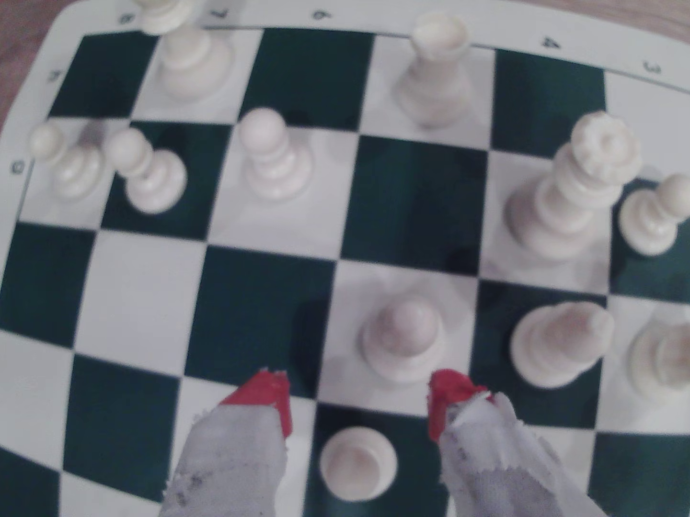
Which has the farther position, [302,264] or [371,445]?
[302,264]

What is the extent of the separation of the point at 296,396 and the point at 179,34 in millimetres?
107

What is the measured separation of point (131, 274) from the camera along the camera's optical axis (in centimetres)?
16.1

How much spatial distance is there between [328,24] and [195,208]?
0.073 metres

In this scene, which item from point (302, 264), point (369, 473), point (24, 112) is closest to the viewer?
point (369, 473)

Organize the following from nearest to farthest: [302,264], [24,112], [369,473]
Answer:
[369,473] < [302,264] < [24,112]

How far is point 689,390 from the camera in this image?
0.139 meters

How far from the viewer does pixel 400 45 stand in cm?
17.3

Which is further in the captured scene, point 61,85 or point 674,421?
point 61,85

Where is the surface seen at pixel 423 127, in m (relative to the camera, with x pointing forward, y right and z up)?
(0.165, 0.022, 0.038)

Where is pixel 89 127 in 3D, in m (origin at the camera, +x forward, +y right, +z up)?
(0.176, -0.086, 0.044)

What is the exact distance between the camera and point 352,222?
0.523ft

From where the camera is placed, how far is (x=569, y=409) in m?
0.141

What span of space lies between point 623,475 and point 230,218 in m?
0.131

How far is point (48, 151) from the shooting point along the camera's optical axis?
145 mm

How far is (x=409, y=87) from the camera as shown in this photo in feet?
0.515

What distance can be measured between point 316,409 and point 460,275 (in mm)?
51

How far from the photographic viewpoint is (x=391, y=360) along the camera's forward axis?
0.142 meters

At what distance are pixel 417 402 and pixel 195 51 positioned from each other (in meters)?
0.117

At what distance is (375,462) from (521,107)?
0.109m

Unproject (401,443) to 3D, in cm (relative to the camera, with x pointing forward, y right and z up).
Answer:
(14.3, 1.4, -4.7)

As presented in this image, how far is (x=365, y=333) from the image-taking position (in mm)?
146
